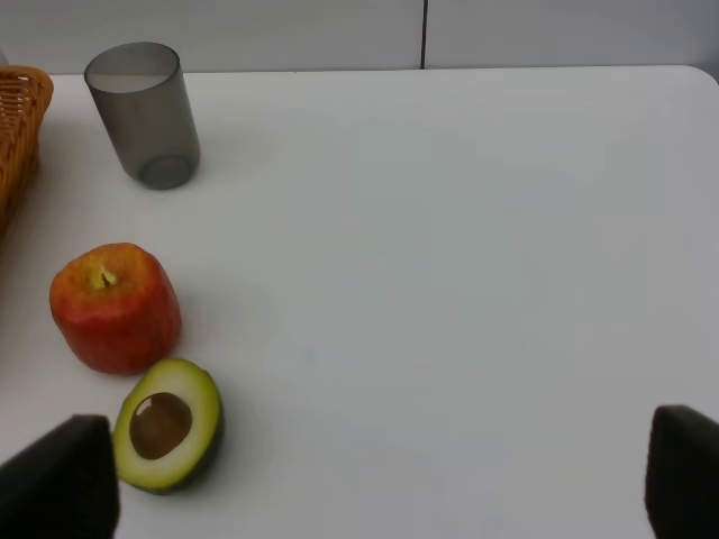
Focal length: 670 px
Guess how far the grey cup @ x=142, y=112 is from the lens.
[A] 51.3 cm
[B] 23.7 cm
[C] 10.9 cm
A
whats closer to the camera point x=26, y=21 or point x=642, y=439
[A] point x=642, y=439
[B] point x=26, y=21
A
please estimate depth for point x=513, y=147
[A] 32.0 cm
[B] 8.8 cm
[C] 60.8 cm
[D] 16.8 cm
C
Could you check if the red apple @ x=116, y=305 is closer to the camera than 30 cm?
[A] Yes
[B] No
B
Tell me the distance from the viewpoint to the halved avocado @ x=167, y=422.
[A] 24.5 cm
[B] 55.8 cm
[C] 16.2 cm
[D] 36.9 cm
D
Could you figure out which of point x=616, y=495 and point x=621, y=337 is farther away?
[A] point x=616, y=495
[B] point x=621, y=337
B
Checking: how far is point x=56, y=417 from my camera right now?
[A] 9.6 cm
[B] 42.8 cm
[C] 20.3 cm
[D] 4.5 cm
B
From the camera's point of view, is point x=435, y=417 more than 20 cm away?
[A] No
[B] Yes
B
